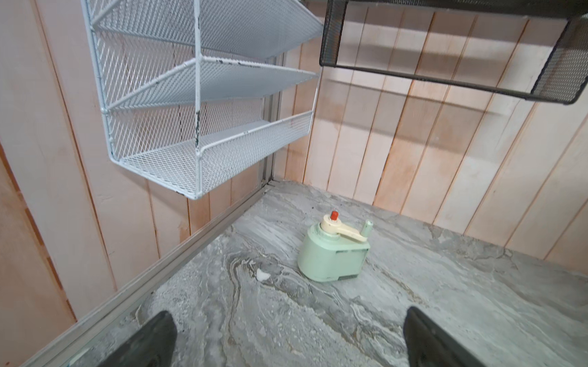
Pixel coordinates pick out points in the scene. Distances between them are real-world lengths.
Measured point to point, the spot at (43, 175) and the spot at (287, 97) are 42.9 cm apart.
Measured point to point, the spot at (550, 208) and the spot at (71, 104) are 76.7 cm apart.
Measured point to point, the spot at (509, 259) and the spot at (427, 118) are 29.1 cm apart.
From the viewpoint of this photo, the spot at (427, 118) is 46.2 cm away.
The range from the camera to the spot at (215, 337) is 23.7 cm.
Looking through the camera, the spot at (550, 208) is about 45.5 cm away.
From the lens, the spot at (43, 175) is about 21.7 cm away.
